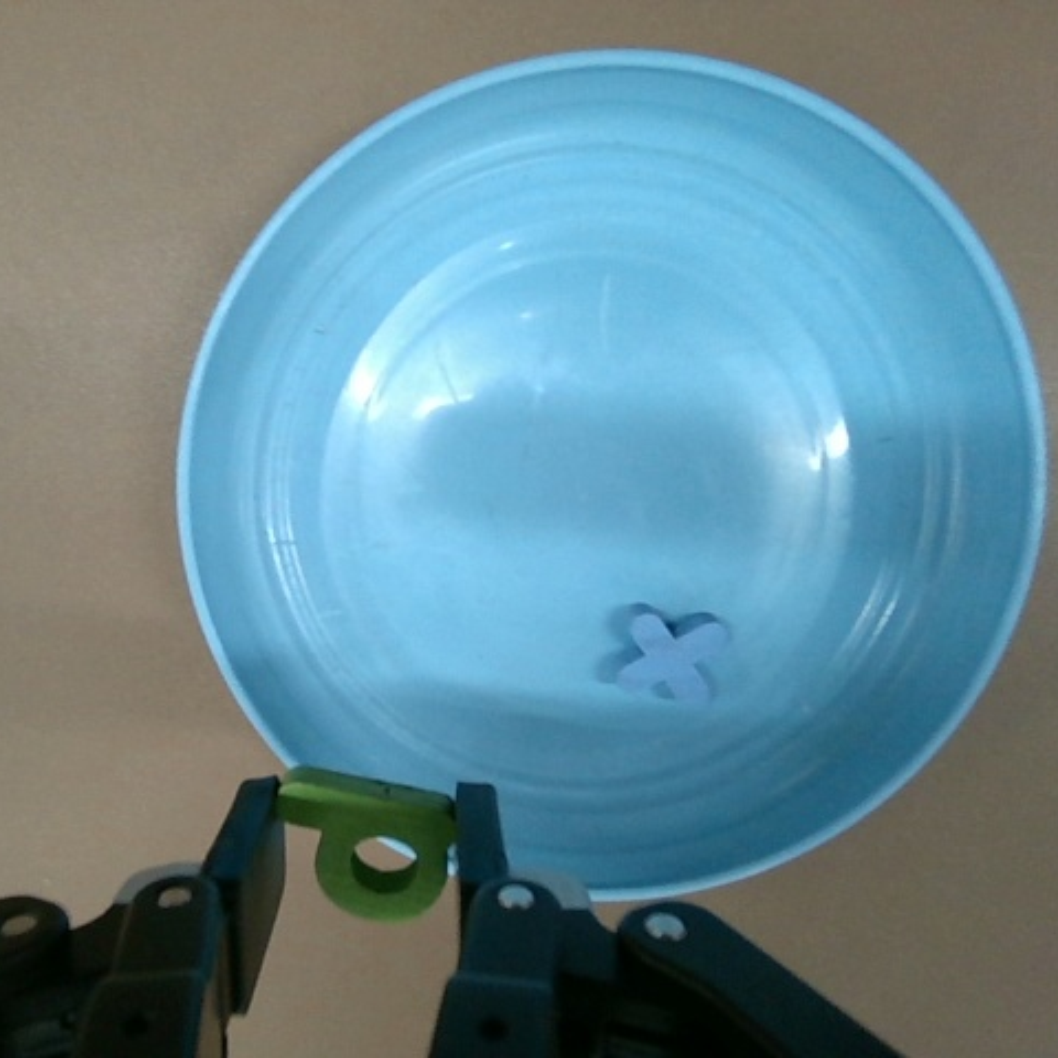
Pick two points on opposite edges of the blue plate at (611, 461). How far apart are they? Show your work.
Real size ≈ 19.5 cm
Edge pixels: (230, 285), (1011, 633)
Size in pixels = √((1011 - 230)² + (633 - 285)²) = 855 px
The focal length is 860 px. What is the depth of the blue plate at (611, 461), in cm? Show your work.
Distance = focal length × real size / size in pixels = 860 × 19.5 / 855 = 19.6 cm
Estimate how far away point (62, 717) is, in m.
0.24
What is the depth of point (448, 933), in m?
0.24
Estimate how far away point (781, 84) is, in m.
0.18
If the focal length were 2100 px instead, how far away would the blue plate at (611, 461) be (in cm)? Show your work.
Distance = focal length × real size / size in pixels = 2100 × 19.5 / 855 = 47.9 cm
